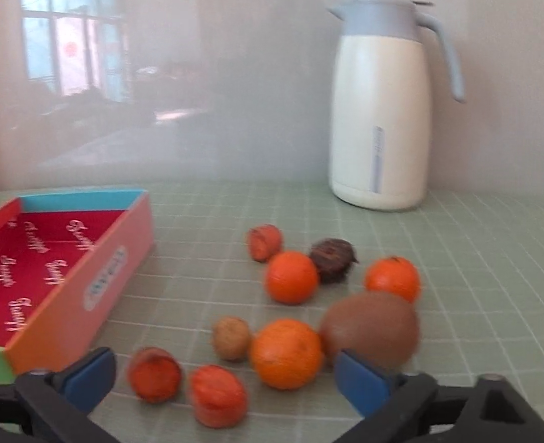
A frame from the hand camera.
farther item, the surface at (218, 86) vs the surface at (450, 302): The surface at (218, 86).
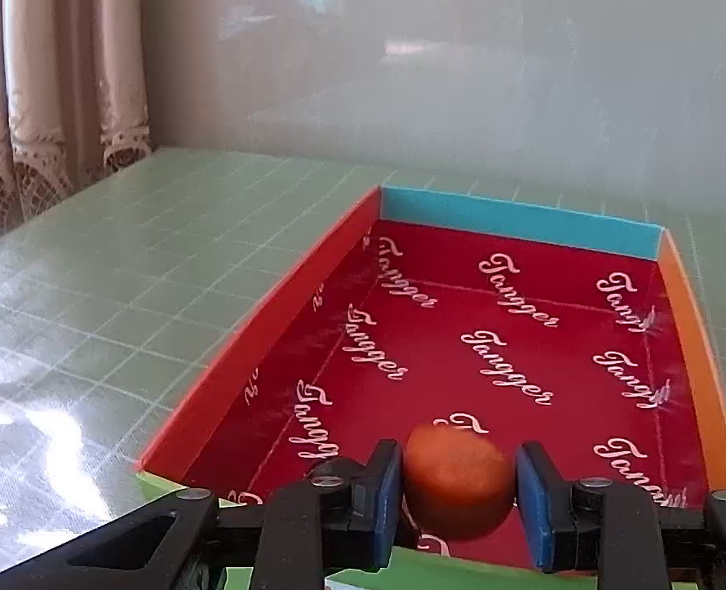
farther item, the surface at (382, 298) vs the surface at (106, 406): The surface at (382, 298).
